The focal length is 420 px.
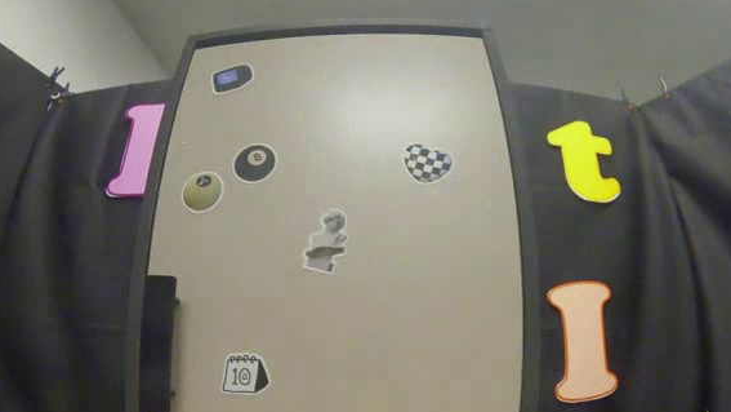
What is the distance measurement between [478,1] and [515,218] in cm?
257.2

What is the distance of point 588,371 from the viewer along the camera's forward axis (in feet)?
2.54

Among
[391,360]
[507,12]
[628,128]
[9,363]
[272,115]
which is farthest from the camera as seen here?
[507,12]

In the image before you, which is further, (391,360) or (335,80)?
(335,80)

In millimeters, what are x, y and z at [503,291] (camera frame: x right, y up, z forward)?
(123, -81, 343)

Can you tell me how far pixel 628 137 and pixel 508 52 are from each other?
2.02m

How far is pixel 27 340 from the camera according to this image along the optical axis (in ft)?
2.47

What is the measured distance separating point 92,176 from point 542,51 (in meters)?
2.87

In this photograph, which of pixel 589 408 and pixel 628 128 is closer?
pixel 589 408

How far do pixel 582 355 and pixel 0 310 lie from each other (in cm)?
152.2

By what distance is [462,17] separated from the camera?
2.50m

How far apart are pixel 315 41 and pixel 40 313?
983mm

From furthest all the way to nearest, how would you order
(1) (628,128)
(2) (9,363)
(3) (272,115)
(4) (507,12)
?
1. (4) (507,12)
2. (1) (628,128)
3. (2) (9,363)
4. (3) (272,115)

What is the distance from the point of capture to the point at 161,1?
236.6cm

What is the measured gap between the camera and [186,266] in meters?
0.37

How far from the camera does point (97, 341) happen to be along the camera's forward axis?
78.7 cm

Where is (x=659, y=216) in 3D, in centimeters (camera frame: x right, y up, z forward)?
(74.8, 1.0, 86.1)

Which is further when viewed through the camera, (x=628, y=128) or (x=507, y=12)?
(x=507, y=12)

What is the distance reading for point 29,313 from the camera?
2.577 feet

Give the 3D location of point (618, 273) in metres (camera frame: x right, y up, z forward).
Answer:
(0.625, -0.155, 0.869)

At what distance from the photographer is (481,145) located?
0.40m

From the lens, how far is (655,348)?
0.73 metres

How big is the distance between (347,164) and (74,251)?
2.900ft
